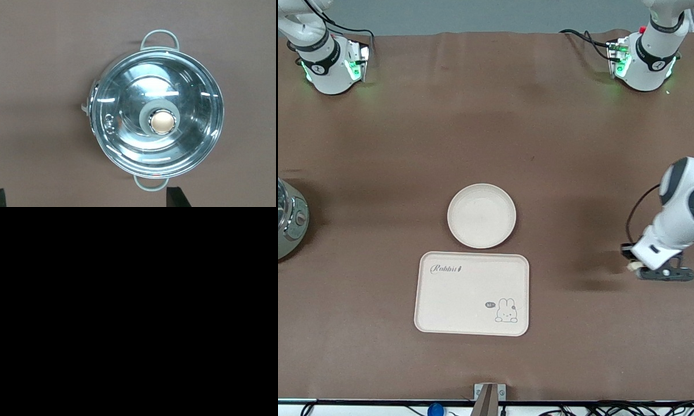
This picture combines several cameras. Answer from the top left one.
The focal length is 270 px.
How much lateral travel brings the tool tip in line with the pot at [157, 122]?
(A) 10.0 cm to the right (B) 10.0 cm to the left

A

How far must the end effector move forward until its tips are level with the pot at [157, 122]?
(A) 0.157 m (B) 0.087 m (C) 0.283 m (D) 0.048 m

C

